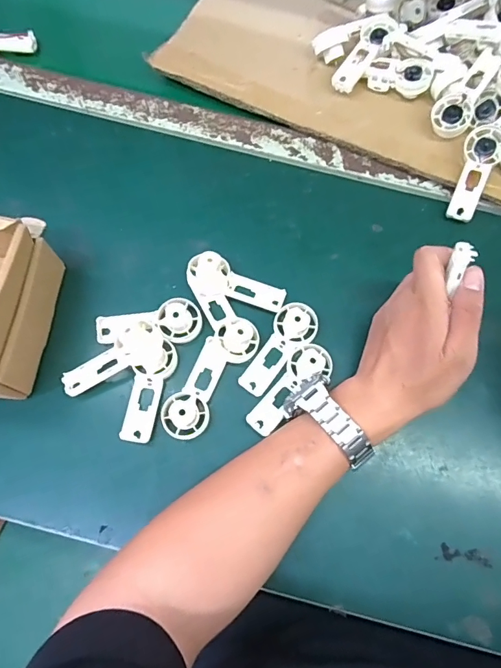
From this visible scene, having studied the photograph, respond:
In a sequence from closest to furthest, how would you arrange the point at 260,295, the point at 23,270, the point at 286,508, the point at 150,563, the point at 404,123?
the point at 150,563 → the point at 286,508 → the point at 23,270 → the point at 260,295 → the point at 404,123

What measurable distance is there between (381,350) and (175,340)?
0.588ft

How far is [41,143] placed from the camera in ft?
1.522

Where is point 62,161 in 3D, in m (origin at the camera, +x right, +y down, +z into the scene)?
(-0.190, -0.173, 0.456)

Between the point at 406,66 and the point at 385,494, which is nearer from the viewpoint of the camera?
the point at 385,494

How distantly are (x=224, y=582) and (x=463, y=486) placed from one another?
222mm

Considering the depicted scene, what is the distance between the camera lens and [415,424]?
1.229 feet

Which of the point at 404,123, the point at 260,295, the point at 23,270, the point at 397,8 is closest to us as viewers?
the point at 23,270

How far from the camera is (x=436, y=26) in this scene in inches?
18.13

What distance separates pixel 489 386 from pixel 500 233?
15.5cm

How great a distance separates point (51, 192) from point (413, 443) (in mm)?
420

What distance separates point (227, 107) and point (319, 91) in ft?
0.333

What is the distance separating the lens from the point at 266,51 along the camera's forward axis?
509 millimetres

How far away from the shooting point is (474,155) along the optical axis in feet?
1.406

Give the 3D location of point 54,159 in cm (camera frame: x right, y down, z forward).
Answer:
(-19.8, -17.5, 45.6)

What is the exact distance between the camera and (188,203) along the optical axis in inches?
17.81

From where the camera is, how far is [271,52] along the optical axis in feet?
1.675

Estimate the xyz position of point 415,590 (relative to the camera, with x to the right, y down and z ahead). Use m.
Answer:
(0.135, 0.209, 0.332)

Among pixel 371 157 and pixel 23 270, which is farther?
pixel 371 157

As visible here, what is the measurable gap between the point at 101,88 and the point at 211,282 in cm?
26.9

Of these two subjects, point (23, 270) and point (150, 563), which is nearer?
point (150, 563)

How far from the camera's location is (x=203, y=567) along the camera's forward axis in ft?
0.910

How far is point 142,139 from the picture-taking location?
472 millimetres
